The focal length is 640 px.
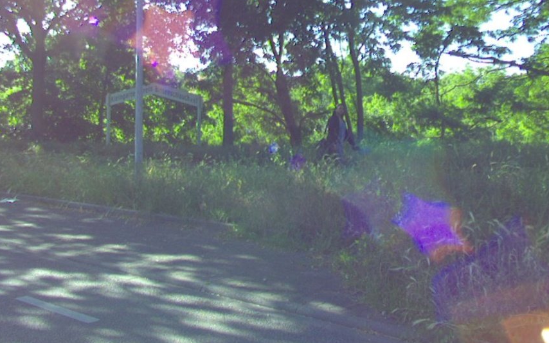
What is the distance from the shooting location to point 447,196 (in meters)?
6.46

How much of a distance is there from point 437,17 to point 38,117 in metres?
16.1

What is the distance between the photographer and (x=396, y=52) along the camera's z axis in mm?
20896

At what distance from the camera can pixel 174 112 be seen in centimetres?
2666

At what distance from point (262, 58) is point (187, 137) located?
606 centimetres

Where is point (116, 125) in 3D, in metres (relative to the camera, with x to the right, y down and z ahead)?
(-6.70, -1.88, 26.67)

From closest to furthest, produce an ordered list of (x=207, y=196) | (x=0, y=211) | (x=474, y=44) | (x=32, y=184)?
(x=207, y=196) → (x=0, y=211) → (x=32, y=184) → (x=474, y=44)

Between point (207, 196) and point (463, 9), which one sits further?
point (463, 9)

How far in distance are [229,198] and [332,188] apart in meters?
1.63

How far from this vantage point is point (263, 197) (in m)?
8.09

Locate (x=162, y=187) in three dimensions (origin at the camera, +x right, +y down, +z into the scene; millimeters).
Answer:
(-1687, 230, 9544)

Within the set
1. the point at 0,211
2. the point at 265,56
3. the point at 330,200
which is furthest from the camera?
the point at 265,56

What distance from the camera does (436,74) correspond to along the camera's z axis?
79.7ft

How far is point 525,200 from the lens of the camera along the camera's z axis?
581 cm

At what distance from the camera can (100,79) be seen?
1020 inches

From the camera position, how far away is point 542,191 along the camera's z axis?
662 centimetres

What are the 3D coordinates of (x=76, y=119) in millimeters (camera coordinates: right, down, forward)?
(-8264, -2075, 26070)

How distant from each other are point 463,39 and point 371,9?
348 centimetres

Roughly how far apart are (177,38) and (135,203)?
26.9 ft

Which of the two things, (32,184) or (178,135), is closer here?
(32,184)

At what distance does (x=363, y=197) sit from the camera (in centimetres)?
753

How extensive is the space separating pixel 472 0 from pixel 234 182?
19.3 meters

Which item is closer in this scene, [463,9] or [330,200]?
[330,200]
